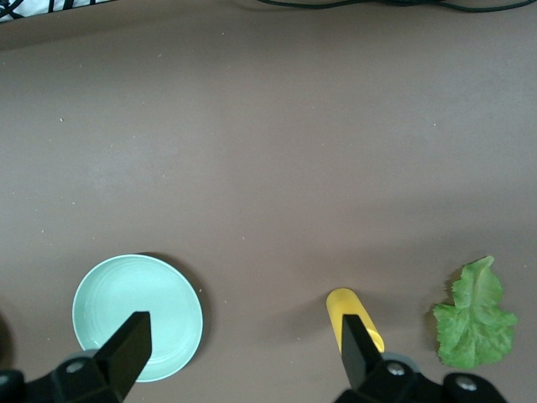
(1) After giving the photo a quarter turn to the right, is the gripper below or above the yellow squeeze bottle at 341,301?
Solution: above
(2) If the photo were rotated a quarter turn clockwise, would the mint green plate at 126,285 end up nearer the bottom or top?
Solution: top
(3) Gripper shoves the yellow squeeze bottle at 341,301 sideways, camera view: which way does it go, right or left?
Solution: right
